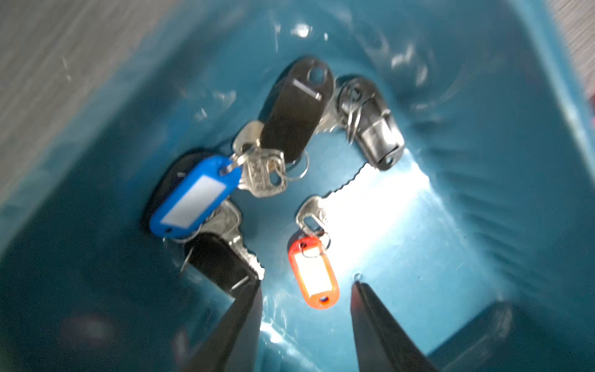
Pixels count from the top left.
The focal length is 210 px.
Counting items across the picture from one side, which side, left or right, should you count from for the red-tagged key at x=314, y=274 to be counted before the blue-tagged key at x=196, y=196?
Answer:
right
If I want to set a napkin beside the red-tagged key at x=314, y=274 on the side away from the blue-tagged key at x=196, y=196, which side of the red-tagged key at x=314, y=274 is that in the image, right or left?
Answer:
right
